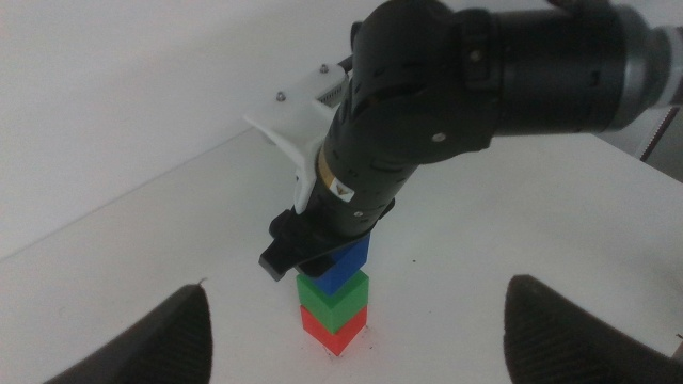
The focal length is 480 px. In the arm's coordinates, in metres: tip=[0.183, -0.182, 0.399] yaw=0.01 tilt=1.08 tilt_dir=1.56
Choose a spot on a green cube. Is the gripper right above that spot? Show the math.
Green cube: pixel (333, 308)
Spot straight below the gripper: below the image
Gap right in the image ≈ -0.006 m
Gap up in the image ≈ 0.158 m
Image right, in the arm's axes = (cos(yaw), sin(yaw)) = (cos(0.01), sin(0.01)) = (1.000, 0.010)
Image up, in the arm's axes = (-sin(yaw), cos(yaw)) = (-0.010, 1.000)
Move = gap right × image right + gap up × image up = -0.006 × (1.000, 0.010) + 0.158 × (-0.010, 1.000) = (-0.008, 0.158) m
Target = tip + move = (0.183, -0.182) + (-0.008, 0.158) = (0.175, -0.024) m
Length of the move = √((-0.008)² + 0.158²) = 0.158 m
Lined up (within 0.02 m)? 0.158 ≥ 0.02, so no
